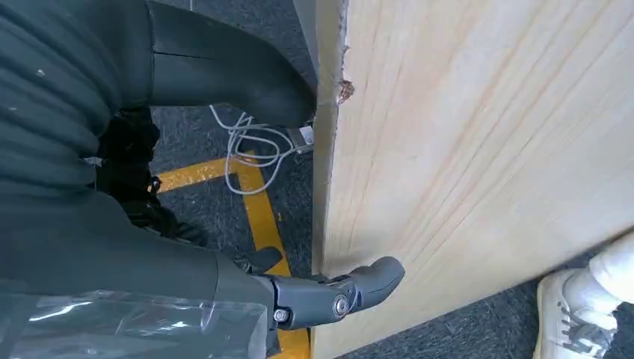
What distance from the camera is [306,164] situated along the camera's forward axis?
0.500 meters

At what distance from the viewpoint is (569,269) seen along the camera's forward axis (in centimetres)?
38.6

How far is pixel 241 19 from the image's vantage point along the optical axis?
0.571m

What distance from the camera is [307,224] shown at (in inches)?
18.38
